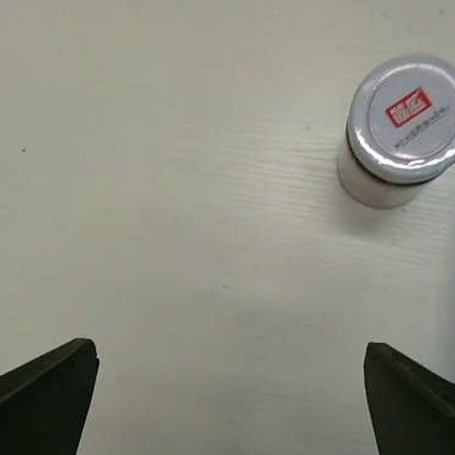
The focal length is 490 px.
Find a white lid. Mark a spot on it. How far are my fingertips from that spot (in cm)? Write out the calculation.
Where the fingertips would meet: at (227, 352), depth ≈ 14.9 cm
White lid: at (411, 121), depth ≈ 23.6 cm
Ahead = object depth - fingertip depth = 23.6 - 14.9 = 8.7 cm
Right of the fingertips ≈ 8.7 cm
Down from the fingertips ≈ -10.3 cm
Straight-line distance = √(ahead² + right² + down²) = √(8.7² + 8.7² + (-10.3)²) = 16.0 cm
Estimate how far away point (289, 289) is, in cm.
34.0
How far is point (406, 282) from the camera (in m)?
0.329
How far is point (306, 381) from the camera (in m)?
0.339
